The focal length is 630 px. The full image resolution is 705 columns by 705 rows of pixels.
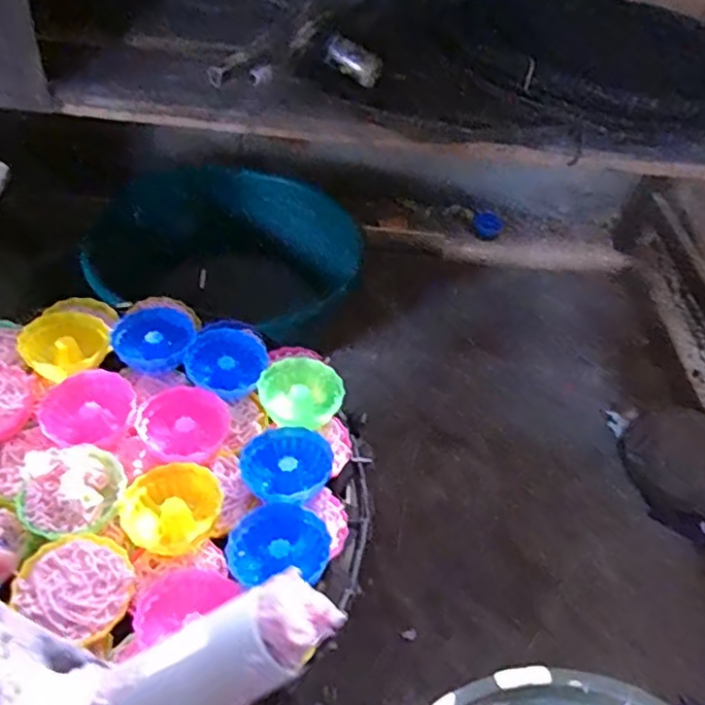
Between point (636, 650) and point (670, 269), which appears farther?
point (670, 269)

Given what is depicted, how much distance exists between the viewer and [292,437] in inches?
17.54

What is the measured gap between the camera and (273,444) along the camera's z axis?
0.442 metres

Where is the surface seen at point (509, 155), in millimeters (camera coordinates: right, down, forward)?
(323, -405, 1307)

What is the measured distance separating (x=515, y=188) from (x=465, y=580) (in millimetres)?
860

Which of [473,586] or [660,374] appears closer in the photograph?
[473,586]

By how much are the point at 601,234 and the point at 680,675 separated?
94.0 cm

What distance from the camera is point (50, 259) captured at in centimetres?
95.3

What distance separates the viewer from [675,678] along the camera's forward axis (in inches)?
30.05

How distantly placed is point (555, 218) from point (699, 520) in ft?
2.390

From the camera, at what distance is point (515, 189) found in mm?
1355

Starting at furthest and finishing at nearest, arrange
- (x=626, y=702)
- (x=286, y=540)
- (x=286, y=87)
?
1. (x=286, y=87)
2. (x=626, y=702)
3. (x=286, y=540)

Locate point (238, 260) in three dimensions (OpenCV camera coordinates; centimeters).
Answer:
(-20.9, -16.8, 116.1)

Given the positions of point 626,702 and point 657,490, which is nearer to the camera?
point 626,702

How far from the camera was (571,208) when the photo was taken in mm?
1391

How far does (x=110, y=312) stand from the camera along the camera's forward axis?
54.3 cm

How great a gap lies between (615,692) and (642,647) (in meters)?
0.238

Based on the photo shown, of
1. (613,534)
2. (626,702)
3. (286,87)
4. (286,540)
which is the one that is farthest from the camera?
(613,534)

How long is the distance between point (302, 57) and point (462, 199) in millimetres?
729

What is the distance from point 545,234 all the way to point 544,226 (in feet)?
0.065

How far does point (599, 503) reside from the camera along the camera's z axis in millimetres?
923

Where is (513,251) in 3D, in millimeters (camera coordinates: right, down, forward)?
(354, -223, 1394)

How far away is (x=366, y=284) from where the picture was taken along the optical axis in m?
1.266
